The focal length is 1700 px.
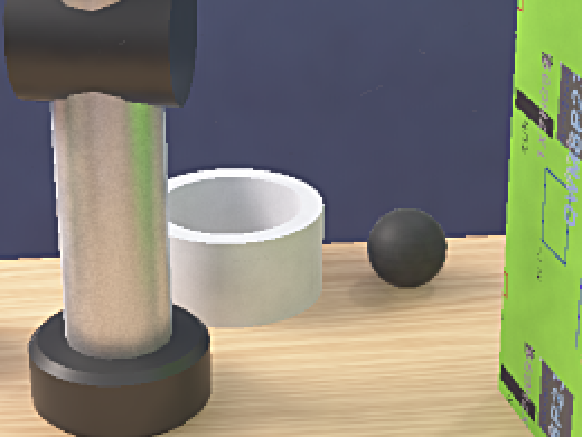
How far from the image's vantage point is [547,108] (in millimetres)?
721

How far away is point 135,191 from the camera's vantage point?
74.5cm

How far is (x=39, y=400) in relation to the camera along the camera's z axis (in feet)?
2.578

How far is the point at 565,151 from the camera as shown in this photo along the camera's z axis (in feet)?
2.320

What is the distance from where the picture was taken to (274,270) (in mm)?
870

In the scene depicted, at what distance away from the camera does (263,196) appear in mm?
937

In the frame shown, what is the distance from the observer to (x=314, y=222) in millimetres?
883
